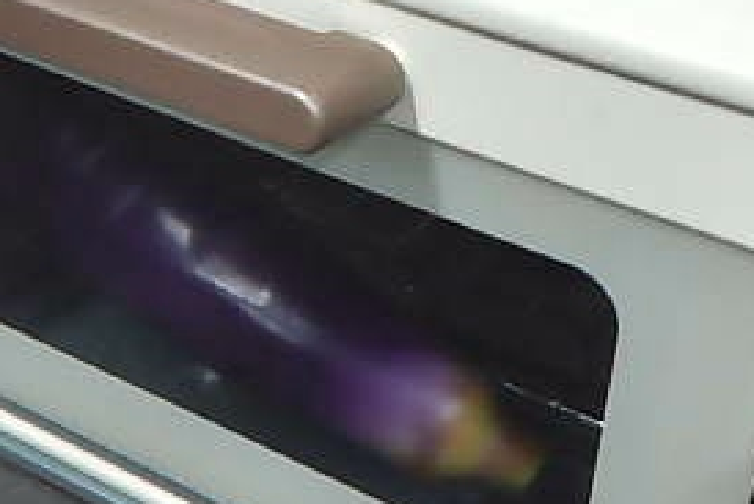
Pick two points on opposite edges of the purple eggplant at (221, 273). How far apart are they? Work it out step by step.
Physical span ≈ 13.8 cm
Endpoints: (51, 159), (531, 480)
Span in pixels = sqrt((531 - 51)^2 + (480 - 159)^2) = 577 px
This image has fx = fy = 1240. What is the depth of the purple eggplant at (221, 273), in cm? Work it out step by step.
Distance = focal length * physical span / span in pixels = 1240 * 13.8 / 577 = 29.7 cm
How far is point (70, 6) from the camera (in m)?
0.222
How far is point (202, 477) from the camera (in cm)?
34.1
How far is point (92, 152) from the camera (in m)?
0.287
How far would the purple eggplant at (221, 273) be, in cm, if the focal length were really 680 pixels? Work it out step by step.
Distance = focal length * physical span / span in pixels = 680 * 13.8 / 577 = 16.3 cm
